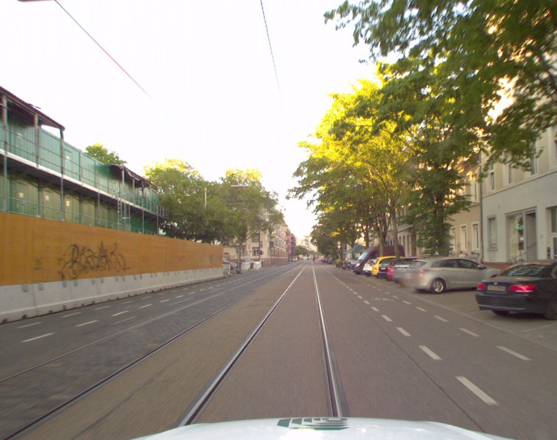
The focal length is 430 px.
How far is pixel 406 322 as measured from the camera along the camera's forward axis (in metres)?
9.99

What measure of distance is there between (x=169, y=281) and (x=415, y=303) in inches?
628

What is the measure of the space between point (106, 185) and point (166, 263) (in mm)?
11042

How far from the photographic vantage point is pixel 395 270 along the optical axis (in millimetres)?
21895

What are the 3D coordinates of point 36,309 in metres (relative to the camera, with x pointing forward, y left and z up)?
(13.32, 7.27, -2.70)

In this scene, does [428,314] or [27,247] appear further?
[27,247]

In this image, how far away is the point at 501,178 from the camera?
2345cm

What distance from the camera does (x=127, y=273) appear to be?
66.4 feet

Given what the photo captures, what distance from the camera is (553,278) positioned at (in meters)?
9.30

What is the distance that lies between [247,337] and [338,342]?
182cm

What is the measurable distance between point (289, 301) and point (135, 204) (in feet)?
80.7

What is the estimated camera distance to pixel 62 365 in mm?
6722

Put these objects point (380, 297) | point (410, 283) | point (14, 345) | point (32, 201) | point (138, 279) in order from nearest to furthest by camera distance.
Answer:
1. point (14, 345)
2. point (380, 297)
3. point (410, 283)
4. point (138, 279)
5. point (32, 201)

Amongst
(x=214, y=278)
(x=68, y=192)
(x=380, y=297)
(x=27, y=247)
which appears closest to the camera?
(x=27, y=247)

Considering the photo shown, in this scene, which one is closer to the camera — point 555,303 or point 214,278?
point 555,303

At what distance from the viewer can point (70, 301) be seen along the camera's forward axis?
15.2 m

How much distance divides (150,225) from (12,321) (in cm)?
3296

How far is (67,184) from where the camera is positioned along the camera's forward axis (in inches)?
1005

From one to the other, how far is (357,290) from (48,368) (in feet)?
50.0

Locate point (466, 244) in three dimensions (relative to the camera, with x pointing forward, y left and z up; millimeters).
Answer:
(29491, -13417, -1739)

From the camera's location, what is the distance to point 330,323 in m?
9.70

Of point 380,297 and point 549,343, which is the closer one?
point 549,343

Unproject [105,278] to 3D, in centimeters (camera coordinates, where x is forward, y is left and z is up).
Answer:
(1804, 705, -243)
